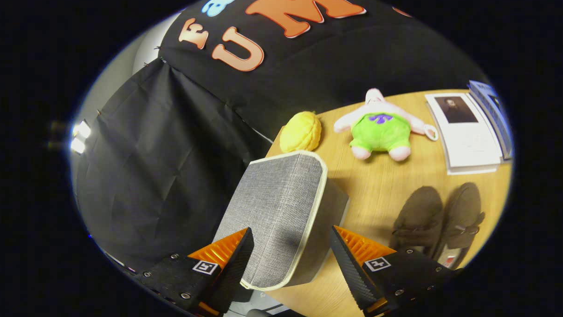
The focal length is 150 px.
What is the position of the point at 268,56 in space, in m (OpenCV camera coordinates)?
(-0.067, -0.532, 0.541)

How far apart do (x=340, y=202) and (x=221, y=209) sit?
855 millimetres

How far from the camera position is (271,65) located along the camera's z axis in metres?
0.592

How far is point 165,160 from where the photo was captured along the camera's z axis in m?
0.763

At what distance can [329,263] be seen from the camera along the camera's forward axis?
23.6cm

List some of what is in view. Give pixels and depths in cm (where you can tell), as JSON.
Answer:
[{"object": "yellow plush", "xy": [300, 131], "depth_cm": 47.6}, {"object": "grey fabric storage box", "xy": [277, 212], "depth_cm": 20.7}, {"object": "booklet", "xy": [463, 132]}]

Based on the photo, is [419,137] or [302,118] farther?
[302,118]

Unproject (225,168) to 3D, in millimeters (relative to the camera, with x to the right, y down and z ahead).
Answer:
(-371, 72, 964)

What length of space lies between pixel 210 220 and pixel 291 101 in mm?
973

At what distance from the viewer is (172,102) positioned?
2.624 feet

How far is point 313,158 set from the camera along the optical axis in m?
0.232

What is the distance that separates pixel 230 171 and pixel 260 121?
0.440 metres

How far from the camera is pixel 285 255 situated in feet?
0.562

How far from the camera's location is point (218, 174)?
0.931 metres

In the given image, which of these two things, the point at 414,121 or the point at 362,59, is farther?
the point at 362,59

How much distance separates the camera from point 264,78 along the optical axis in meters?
0.685

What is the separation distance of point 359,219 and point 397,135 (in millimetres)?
220
